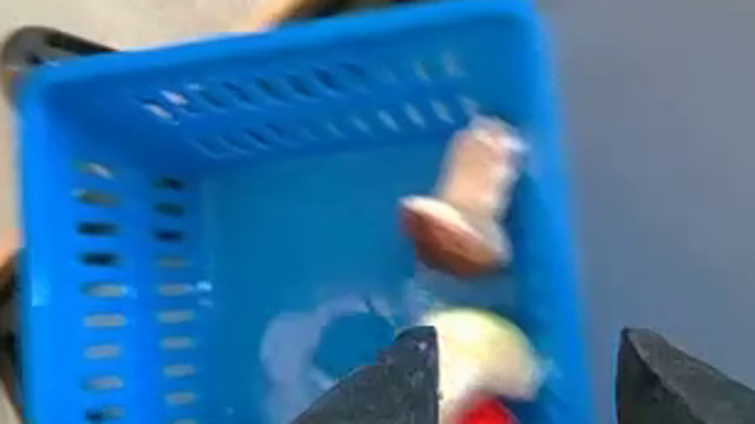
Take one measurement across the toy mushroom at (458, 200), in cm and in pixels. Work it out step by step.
Actual size ≈ 3.7 cm
Edges: (449, 272), (468, 126)
Size in pixels = √((468 - 449)² + (272 - 126)²) = 147 px
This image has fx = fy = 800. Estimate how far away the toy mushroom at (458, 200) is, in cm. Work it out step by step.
Distance from the camera = focal length · actual size / size in pixels = 800 · 3.7 / 147 = 20.1 cm
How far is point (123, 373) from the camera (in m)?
0.191
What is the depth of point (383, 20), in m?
0.158
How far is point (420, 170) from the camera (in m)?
0.213
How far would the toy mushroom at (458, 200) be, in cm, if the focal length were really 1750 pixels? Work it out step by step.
Distance from the camera = focal length · actual size / size in pixels = 1750 · 3.7 / 147 = 44.0 cm
